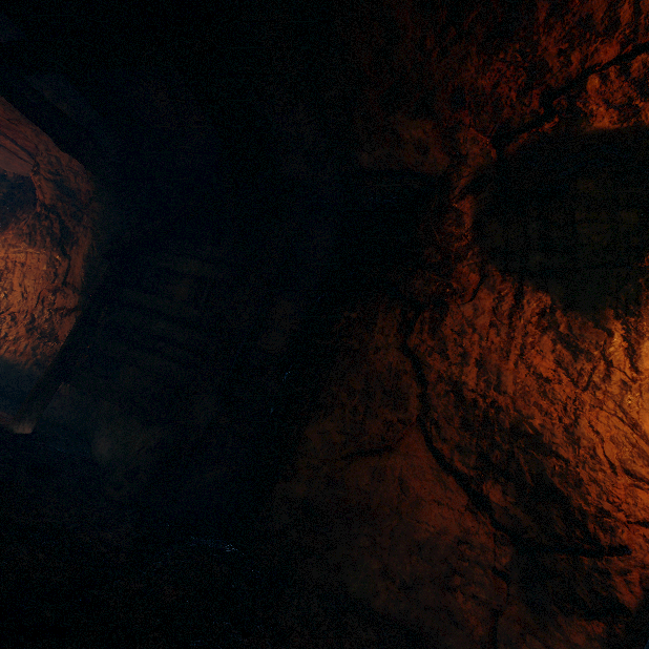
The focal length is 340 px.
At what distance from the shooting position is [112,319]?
5098 mm

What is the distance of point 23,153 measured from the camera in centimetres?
731

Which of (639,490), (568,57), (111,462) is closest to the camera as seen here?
(568,57)

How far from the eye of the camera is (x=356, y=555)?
3185mm

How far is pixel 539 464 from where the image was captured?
123 inches

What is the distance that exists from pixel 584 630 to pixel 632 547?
2.74 feet

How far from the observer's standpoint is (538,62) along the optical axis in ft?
8.32

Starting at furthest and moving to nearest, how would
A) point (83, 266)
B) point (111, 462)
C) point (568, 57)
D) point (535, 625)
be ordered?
point (83, 266) → point (111, 462) → point (535, 625) → point (568, 57)

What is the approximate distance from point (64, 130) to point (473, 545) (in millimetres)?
6813

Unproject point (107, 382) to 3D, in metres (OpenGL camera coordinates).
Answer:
(-2.96, -0.80, -4.64)

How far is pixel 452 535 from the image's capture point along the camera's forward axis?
3284 mm

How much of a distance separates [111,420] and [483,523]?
5.02 metres

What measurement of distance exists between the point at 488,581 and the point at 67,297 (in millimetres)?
7562

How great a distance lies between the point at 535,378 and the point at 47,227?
8.67 m

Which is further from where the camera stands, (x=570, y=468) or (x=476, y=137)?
(x=476, y=137)

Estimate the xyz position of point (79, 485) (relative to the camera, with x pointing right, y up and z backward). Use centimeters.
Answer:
(-261, -172, -361)

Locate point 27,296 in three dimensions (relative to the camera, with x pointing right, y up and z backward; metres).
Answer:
(-5.66, 0.53, -6.51)

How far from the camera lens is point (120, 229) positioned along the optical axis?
605 centimetres

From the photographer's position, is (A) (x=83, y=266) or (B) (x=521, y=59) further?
(A) (x=83, y=266)

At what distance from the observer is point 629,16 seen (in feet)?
6.98

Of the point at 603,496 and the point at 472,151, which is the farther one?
the point at 472,151

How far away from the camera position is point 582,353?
3.29 metres

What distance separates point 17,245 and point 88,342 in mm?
3275
